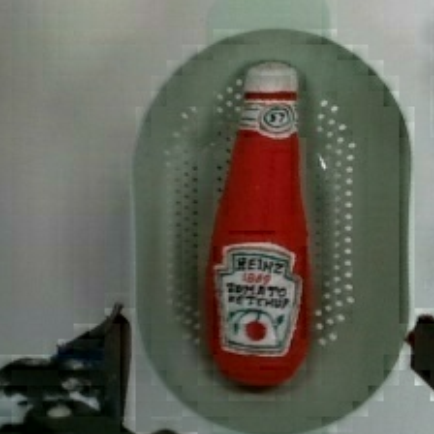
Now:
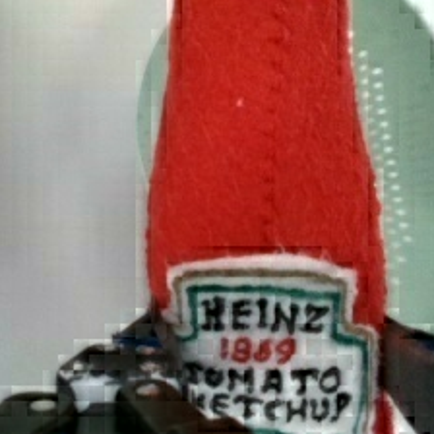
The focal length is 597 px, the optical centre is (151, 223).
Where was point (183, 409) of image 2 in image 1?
on the gripper
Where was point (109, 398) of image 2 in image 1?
moved
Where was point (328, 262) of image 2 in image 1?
[283, 244]
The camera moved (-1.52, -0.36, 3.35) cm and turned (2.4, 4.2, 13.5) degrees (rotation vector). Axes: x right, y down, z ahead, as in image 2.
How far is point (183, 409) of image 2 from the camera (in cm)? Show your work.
Same point in image 1: it moves with the camera, so can't triangulate
Depth by eye ~ 10.4 cm
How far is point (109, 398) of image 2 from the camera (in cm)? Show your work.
Same point in image 1: it moved, so can't triangulate
Depth by eye ~ 11.5 cm
